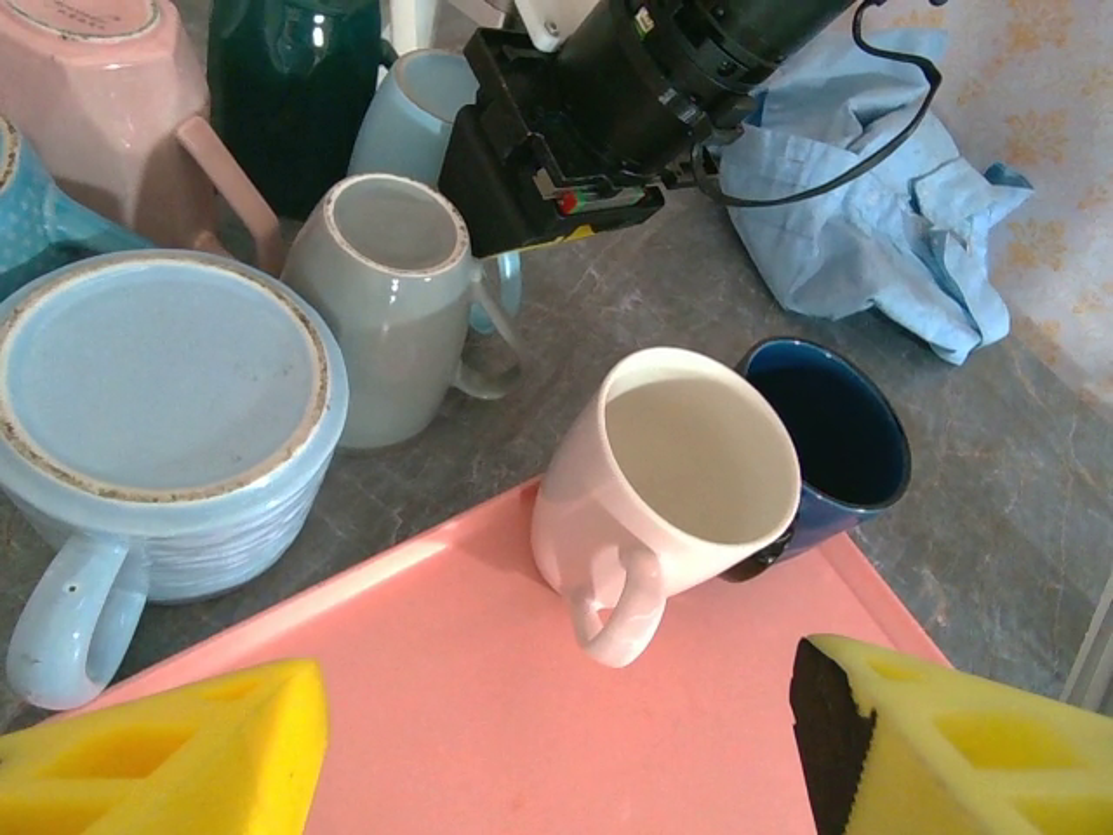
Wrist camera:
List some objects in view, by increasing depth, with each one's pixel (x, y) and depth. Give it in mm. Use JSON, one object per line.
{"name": "light blue mug", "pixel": [171, 421], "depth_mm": 195}
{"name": "pink mug", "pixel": [112, 96], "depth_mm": 232}
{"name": "gray mug", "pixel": [386, 261], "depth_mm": 244}
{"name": "pink tray", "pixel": [463, 694], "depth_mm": 262}
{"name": "light pink mug", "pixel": [677, 472], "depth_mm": 276}
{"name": "dark green mug", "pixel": [293, 82], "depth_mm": 304}
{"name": "dark blue mug", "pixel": [853, 447], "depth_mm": 331}
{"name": "blue cloth", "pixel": [906, 240], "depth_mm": 501}

